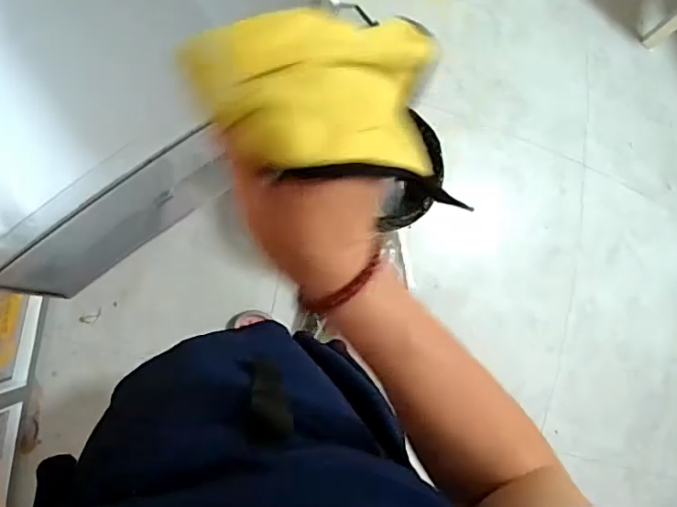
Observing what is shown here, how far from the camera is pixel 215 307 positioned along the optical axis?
1566mm

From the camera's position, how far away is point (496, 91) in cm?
162.9

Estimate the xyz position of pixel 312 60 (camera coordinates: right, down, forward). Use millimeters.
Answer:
(-9, -105, 298)

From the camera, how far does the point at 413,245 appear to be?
144.3 centimetres

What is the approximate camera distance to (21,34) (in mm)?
497

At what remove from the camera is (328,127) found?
29.3 cm

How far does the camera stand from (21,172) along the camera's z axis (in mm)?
500

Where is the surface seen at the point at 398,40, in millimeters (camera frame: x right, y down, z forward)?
(47, -141, 358)

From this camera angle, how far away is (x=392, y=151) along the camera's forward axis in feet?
1.101

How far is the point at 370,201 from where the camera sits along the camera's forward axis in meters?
0.336

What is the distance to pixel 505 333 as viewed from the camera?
1.514 metres
